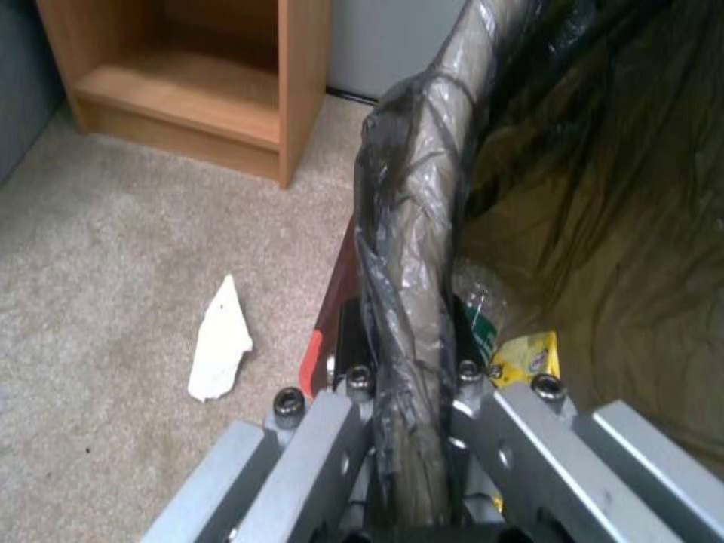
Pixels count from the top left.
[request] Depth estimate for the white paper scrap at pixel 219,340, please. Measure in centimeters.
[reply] 45.8 centimeters.
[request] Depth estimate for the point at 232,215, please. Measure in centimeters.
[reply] 62.4 centimeters.
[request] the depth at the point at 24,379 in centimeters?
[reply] 43.2 centimeters.
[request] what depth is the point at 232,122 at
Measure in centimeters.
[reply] 65.0 centimeters.
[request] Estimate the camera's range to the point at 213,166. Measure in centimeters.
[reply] 68.1 centimeters.
